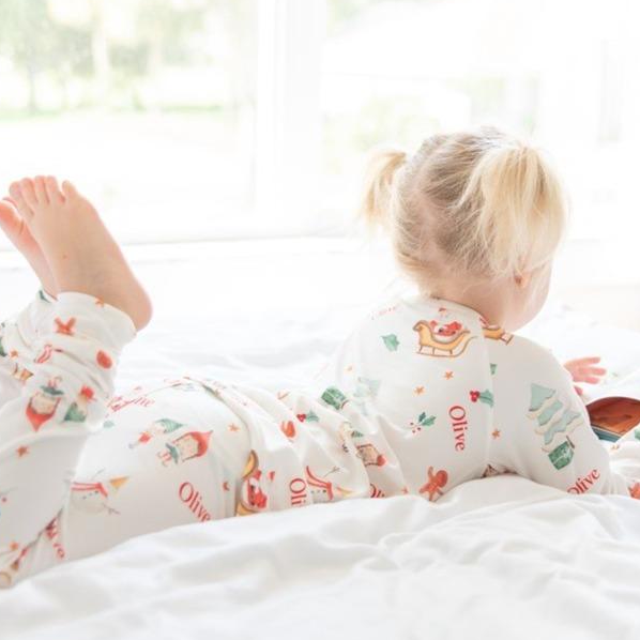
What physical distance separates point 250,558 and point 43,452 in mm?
215

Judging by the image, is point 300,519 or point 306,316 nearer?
point 300,519

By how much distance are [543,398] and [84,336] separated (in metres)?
0.51

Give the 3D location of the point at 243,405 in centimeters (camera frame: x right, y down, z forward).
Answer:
(-8, 9, 124)

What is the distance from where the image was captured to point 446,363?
128 centimetres

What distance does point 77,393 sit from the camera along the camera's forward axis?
1.06m

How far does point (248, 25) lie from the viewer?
2456mm

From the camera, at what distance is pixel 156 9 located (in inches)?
93.2

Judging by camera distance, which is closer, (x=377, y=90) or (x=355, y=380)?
(x=355, y=380)

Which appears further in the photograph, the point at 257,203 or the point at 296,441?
the point at 257,203

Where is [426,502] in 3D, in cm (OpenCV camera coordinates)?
(11, 19, 120)

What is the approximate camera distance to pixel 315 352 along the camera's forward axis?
70.7 inches

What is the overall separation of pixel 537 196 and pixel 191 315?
3.25 ft

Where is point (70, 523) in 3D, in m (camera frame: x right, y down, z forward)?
(-0.24, 0.19, 1.06)

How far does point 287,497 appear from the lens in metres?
1.18

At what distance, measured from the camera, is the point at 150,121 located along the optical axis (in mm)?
2469

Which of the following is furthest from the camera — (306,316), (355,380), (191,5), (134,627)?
(191,5)

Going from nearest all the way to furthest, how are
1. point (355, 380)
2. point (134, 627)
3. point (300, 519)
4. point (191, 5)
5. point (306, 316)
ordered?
point (134, 627), point (300, 519), point (355, 380), point (306, 316), point (191, 5)

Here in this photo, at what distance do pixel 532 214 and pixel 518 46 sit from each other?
61.4 inches

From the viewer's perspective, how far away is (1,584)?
991 millimetres

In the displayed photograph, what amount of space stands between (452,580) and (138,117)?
5.46 ft

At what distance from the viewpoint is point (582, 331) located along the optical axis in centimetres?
190

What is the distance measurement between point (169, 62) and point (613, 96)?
1.11 m
